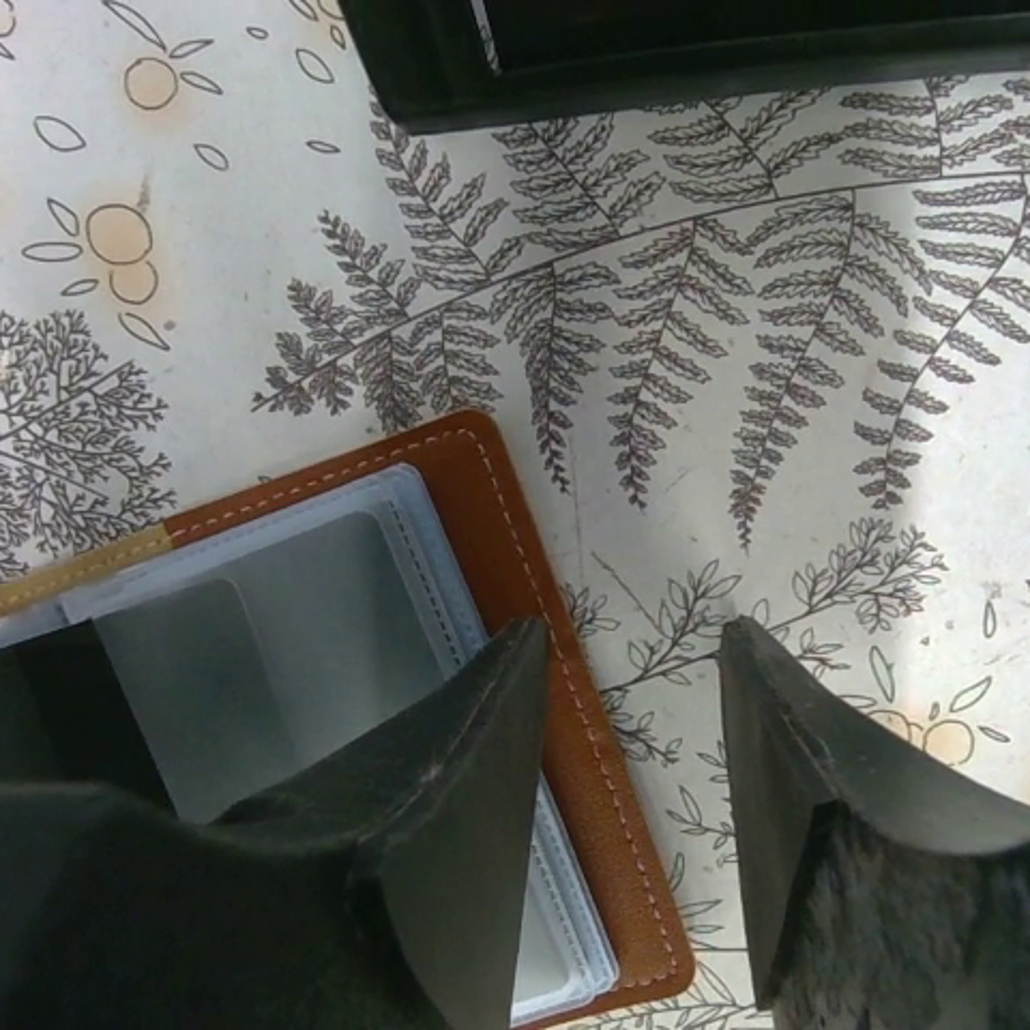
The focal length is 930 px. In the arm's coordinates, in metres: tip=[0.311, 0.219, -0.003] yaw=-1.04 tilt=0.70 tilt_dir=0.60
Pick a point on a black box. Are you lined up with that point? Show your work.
Black box: at (792, 52)
Where the gripper would land if lowered straight down: (634, 630)
Error right in the picture ≈ 0.021 m
Error up in the picture ≈ 0.079 m
Picture right, in the arm's axes = (cos(yaw), sin(yaw)) = (cos(-1.04), sin(-1.04)) = (0.506, -0.862)
Picture up, in the arm's axes = (-sin(yaw), cos(yaw)) = (0.862, 0.506)
Move = error right * picture right + error up * picture up = 0.021 * (0.506, -0.862) + 0.079 * (0.862, 0.506) = (0.079, 0.022) m
New position = tip + move = (0.311, 0.219) + (0.079, 0.022) = (0.390, 0.241) m
Distance to move = sqrt(0.079^2 + 0.022^2) = 0.082 m
Lined up (within 0.02 m)? 0.082 >= 0.02, so no
